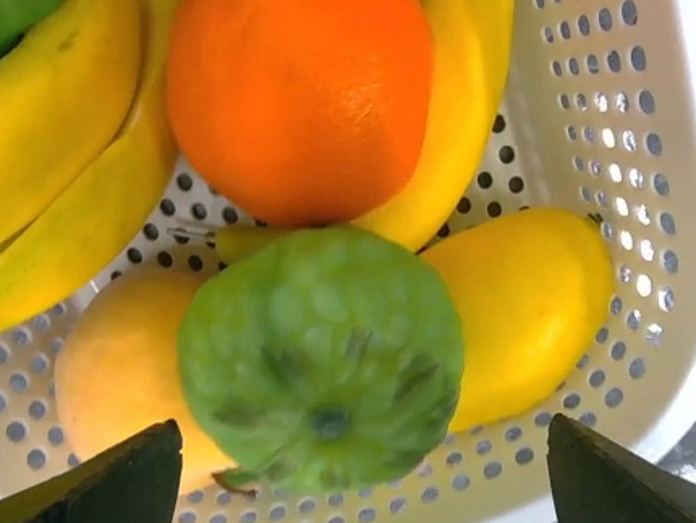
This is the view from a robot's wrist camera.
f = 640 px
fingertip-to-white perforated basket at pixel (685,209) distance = 11 centimeters
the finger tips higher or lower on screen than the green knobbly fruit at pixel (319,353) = lower
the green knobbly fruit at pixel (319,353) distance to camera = 14 centimeters
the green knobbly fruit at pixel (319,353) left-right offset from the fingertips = left 1 centimeter
